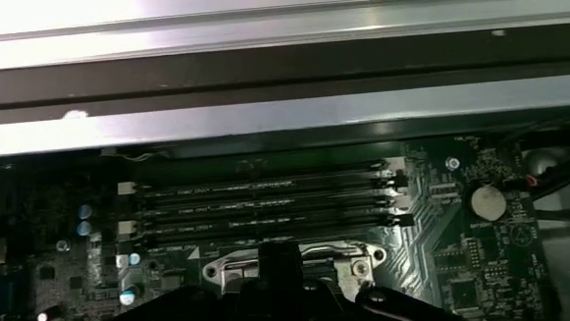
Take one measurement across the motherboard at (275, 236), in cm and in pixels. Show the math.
Actual size ≈ 29.6 cm
Edge pixels: (7, 237), (538, 236)
Size in the image = √((538 − 7)² + (237 − 236)²) = 531 px
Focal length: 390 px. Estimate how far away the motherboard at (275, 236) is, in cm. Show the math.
Distance from the camera = focal length × actual size / size in the image = 390 × 29.6 / 531 = 21.7 cm
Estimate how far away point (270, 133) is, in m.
0.085
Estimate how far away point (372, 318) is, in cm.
10.1
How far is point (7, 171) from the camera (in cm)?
17.8
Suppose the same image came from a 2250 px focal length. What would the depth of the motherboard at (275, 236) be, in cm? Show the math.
Distance from the camera = focal length × actual size / size in the image = 2250 × 29.6 / 531 = 125.4 cm
